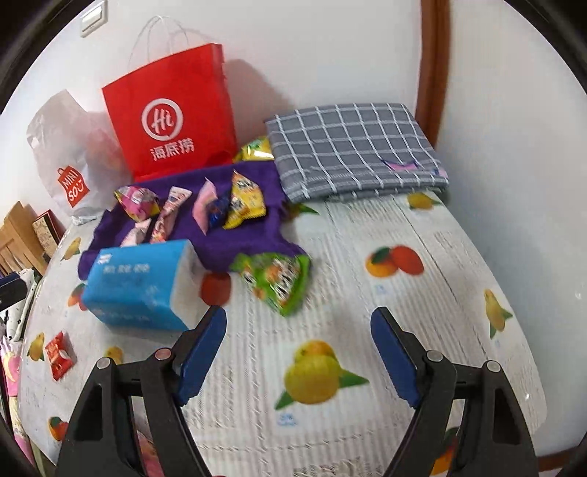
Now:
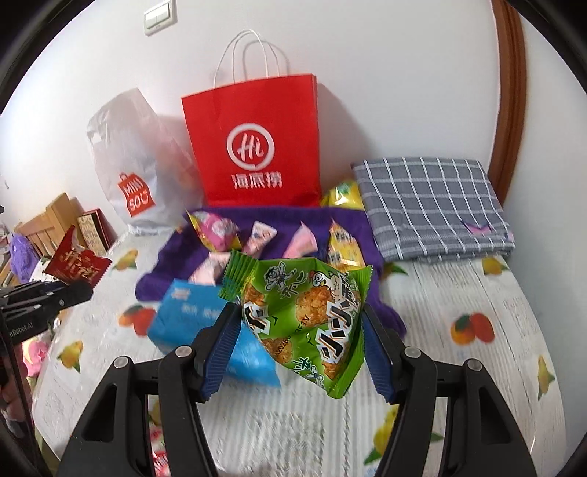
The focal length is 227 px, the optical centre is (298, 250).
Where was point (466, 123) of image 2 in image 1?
[386, 68]
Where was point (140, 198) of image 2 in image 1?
[76, 188]
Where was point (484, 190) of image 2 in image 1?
[409, 131]
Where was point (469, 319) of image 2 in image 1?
[389, 252]
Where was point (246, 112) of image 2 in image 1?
[155, 89]
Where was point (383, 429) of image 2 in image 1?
[292, 370]
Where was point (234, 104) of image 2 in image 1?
[144, 84]
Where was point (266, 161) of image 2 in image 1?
[176, 130]
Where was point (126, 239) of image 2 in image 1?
[71, 230]
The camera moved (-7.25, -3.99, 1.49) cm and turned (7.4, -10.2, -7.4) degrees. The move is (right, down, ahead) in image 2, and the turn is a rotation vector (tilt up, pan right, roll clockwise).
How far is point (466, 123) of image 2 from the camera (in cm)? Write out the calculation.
In image 1: (386, 68)
Lens distortion: too large to triangulate
Depth ≈ 35.0 cm
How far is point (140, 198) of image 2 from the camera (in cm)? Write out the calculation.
In image 1: (76, 188)
Lens distortion: too large to triangulate
Depth ≈ 38.2 cm
